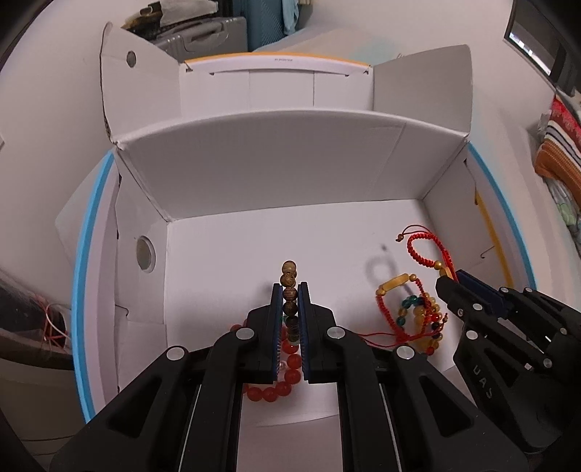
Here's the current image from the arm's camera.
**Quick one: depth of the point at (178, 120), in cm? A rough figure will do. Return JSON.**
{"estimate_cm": 13}

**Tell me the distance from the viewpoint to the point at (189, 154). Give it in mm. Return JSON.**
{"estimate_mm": 152}

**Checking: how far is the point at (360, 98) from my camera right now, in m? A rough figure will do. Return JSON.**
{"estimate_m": 0.33}

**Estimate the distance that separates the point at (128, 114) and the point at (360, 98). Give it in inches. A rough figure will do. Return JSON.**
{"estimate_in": 14}

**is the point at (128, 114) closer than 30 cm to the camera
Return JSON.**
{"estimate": true}

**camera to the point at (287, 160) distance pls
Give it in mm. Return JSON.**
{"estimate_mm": 180}

